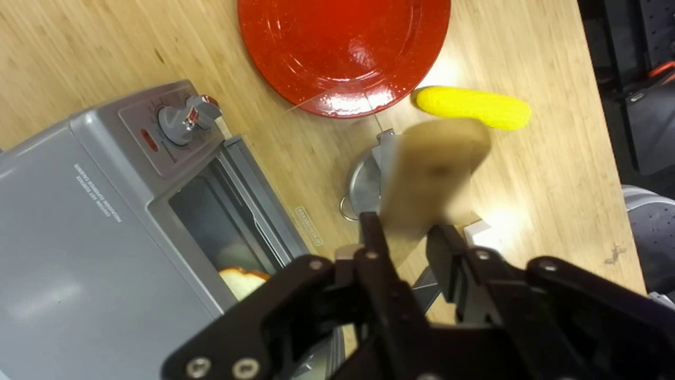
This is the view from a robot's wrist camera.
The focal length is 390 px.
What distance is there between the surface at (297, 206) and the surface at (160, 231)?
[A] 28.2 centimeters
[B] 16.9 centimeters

A

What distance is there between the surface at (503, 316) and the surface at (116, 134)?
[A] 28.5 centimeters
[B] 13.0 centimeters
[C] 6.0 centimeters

A

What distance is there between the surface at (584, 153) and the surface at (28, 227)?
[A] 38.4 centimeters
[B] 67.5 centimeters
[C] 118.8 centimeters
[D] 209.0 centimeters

B

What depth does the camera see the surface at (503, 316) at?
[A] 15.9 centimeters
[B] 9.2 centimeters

B

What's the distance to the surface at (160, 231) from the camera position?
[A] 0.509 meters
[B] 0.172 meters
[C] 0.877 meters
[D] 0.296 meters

D

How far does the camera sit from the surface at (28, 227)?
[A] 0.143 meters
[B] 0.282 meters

B

